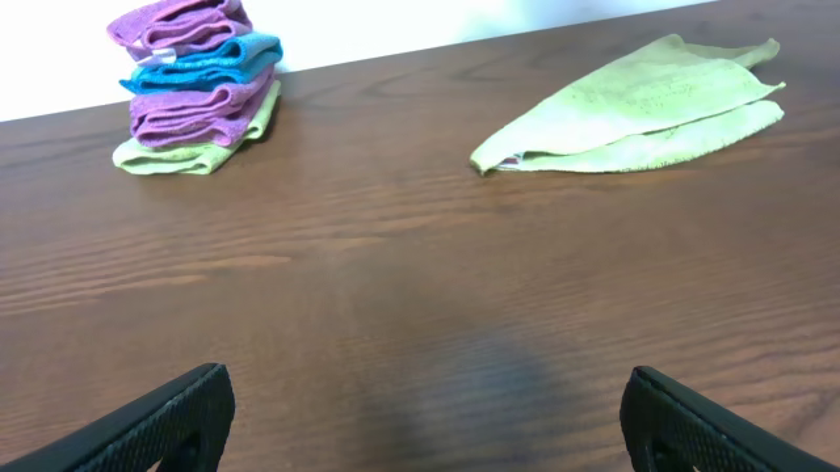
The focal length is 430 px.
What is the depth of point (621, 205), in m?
0.33
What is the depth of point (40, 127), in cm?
50.9
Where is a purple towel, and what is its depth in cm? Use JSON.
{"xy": [176, 117], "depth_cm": 39.8}
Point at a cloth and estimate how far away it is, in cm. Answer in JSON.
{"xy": [651, 112], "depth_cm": 39.5}
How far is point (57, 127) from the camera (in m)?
0.51
